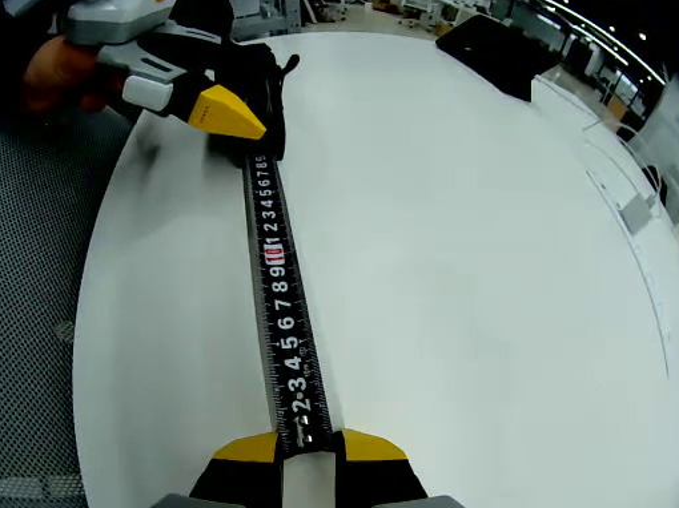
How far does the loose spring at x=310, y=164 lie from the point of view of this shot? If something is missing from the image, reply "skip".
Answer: skip
